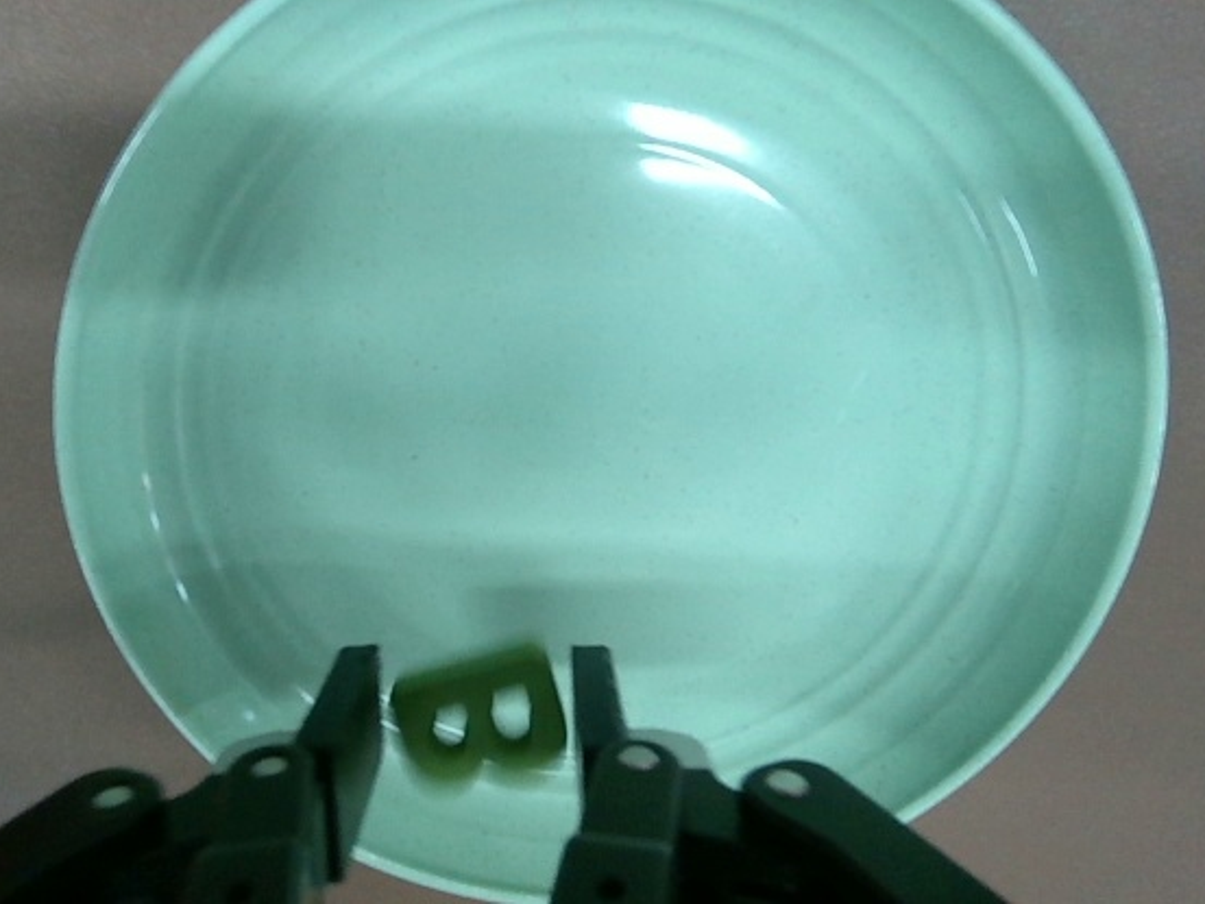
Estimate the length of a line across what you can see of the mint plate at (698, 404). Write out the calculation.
True span ≈ 18.7 cm
Opposite edges: (68, 284), (1167, 377)
Apparent span = √((1167 − 68)² + (377 − 284)²) = 1103 px
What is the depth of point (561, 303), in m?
0.161
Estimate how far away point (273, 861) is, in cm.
8.9
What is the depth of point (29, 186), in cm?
16.0
